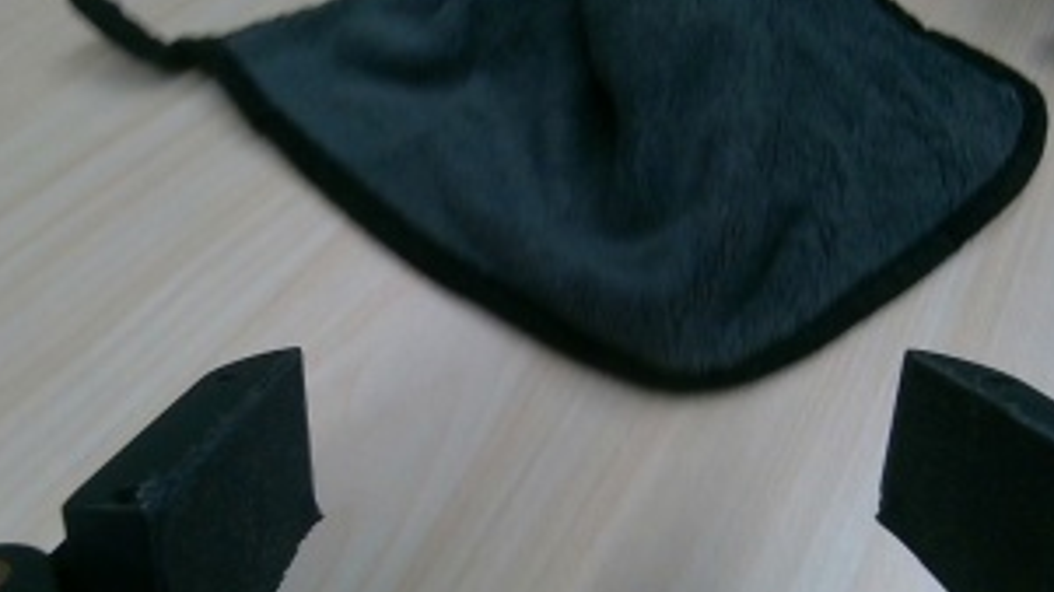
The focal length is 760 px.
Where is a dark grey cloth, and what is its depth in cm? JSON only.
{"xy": [642, 124], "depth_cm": 20.5}
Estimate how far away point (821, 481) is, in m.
0.174
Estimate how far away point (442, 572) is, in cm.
15.9
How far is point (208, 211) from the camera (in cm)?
21.3
